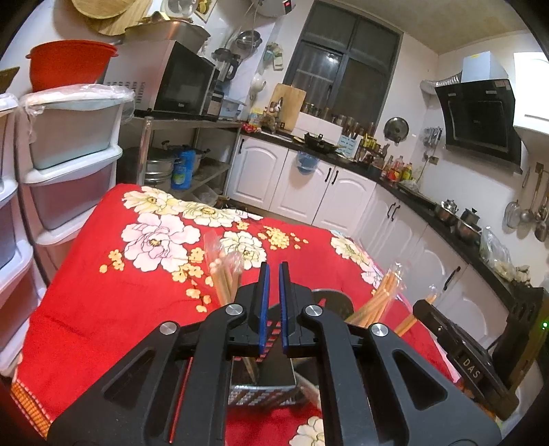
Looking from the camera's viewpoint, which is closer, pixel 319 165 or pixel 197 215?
pixel 197 215

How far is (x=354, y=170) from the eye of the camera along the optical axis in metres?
1.659

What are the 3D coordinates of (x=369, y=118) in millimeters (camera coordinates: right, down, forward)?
(1059, -1109, 1986)

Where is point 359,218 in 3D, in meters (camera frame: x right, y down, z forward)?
(0.780, -0.003, 1.820)

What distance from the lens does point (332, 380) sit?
1.74 inches

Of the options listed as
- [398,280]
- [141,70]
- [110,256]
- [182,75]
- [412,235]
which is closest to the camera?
[398,280]

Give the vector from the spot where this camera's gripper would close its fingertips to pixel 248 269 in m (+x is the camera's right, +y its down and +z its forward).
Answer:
(-0.048, 0.064, 0.272)

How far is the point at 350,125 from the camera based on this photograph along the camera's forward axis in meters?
2.015

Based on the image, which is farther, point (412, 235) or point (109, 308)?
point (412, 235)

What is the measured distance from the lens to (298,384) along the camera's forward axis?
14.0 cm

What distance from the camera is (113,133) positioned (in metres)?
0.450

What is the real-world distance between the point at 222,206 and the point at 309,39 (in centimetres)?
212.3

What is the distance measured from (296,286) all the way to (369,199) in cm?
184.6

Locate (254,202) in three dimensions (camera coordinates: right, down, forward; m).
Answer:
(-0.173, -0.149, 1.873)

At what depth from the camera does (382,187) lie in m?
1.560

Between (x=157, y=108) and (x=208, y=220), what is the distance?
43.4 cm

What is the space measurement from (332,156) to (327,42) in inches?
59.42

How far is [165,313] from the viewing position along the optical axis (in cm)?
25.9

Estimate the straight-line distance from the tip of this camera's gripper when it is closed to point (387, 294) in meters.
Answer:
0.129

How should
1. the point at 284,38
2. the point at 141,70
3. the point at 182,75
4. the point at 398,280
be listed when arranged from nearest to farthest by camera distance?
the point at 398,280, the point at 141,70, the point at 182,75, the point at 284,38

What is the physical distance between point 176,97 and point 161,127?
0.152m

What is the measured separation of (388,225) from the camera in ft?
4.439

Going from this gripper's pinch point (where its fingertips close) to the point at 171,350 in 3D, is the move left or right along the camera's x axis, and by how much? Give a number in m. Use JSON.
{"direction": "left", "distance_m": 0.034}

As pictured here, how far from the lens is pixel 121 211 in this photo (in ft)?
1.265

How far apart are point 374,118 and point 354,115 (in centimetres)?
23.0

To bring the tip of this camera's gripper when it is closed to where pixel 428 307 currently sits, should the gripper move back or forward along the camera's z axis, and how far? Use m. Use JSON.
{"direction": "forward", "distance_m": 0.020}

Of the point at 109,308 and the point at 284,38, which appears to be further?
the point at 284,38
